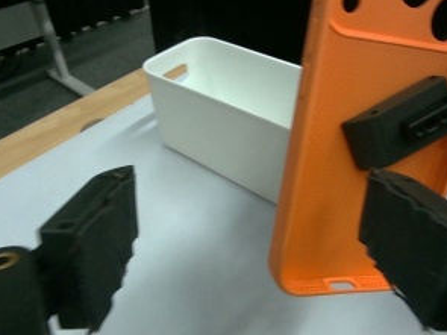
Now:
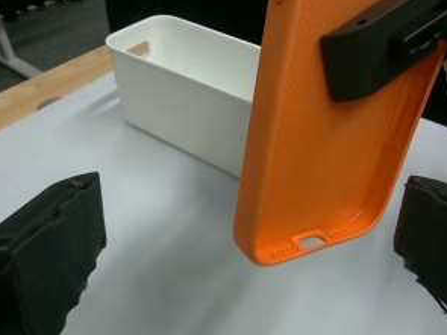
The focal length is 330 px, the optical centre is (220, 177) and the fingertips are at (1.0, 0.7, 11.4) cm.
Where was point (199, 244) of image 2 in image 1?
[236, 267]
